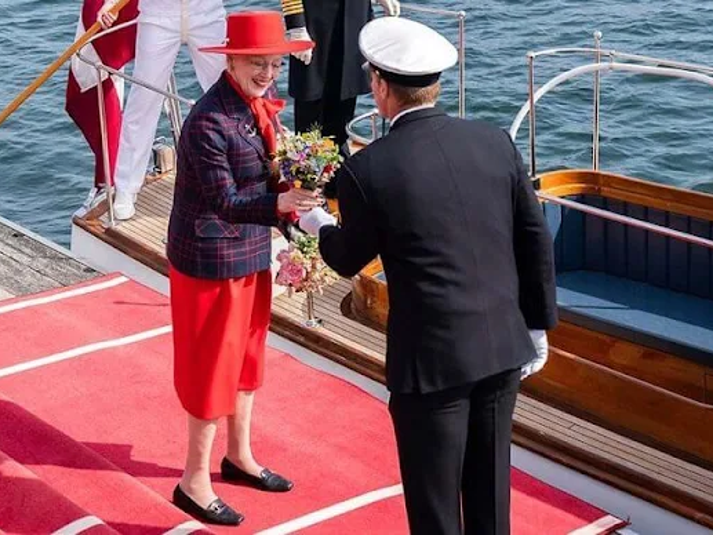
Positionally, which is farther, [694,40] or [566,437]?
[694,40]

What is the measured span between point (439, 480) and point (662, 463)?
130 cm

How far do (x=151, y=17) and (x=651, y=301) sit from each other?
2.34 metres

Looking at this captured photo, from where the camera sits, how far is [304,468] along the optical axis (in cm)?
467

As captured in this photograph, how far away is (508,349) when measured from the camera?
10.8 feet

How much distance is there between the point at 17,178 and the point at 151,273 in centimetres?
562

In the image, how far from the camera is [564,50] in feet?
17.2

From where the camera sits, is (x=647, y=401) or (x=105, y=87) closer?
(x=647, y=401)

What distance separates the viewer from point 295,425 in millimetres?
4959

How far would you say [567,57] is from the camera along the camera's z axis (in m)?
13.1

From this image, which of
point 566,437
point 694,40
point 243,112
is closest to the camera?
point 243,112

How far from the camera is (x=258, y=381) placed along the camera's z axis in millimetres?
4244

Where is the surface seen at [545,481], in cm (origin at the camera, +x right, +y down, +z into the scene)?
(59, 67, 464)

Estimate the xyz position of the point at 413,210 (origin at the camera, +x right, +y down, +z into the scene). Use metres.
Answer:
(0.12, -0.12, 3.20)

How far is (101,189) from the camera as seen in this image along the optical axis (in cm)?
668

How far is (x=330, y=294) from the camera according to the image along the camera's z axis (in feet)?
18.9

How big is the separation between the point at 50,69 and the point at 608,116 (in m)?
6.33

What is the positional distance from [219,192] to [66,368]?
1.79 metres

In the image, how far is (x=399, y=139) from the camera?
127 inches

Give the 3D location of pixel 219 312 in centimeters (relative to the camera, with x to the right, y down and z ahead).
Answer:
(-37, 12, 402)

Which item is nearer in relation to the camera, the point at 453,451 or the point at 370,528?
the point at 453,451

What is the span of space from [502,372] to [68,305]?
3.03m

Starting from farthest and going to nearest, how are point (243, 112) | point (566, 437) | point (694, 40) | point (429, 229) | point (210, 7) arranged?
point (694, 40)
point (210, 7)
point (566, 437)
point (243, 112)
point (429, 229)
